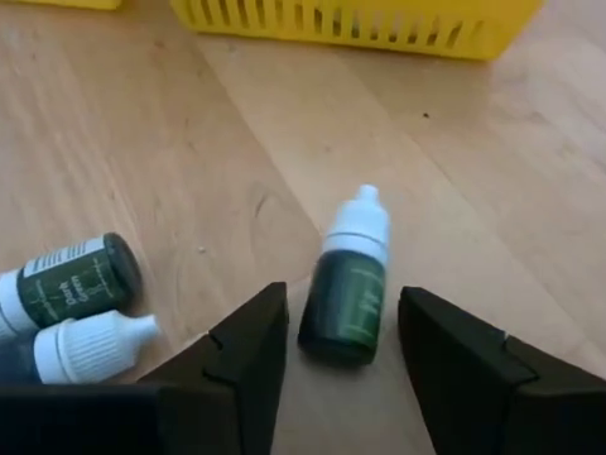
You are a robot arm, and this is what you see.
1. Relative to the camera, is the surface at (506, 143) nearer than the surface at (240, 42)?
[A] Yes [B] No
A
2. Need the closer of the surface at (256, 387) and the surface at (260, 91) to the camera.
[A] the surface at (260, 91) [B] the surface at (256, 387)
B
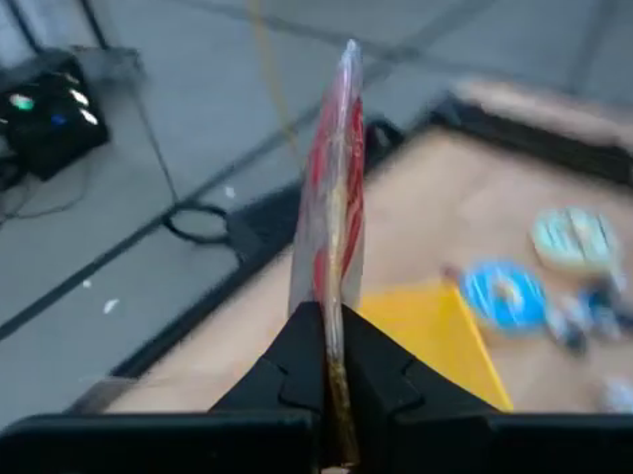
3. Relative to the camera, is the surface at (102, 246) nearer than the surface at (131, 59)?
[A] Yes [B] No
A
4. Need the closer of the surface at (217, 124) and the surface at (468, 239) to the camera.
[A] the surface at (468, 239) [B] the surface at (217, 124)
A
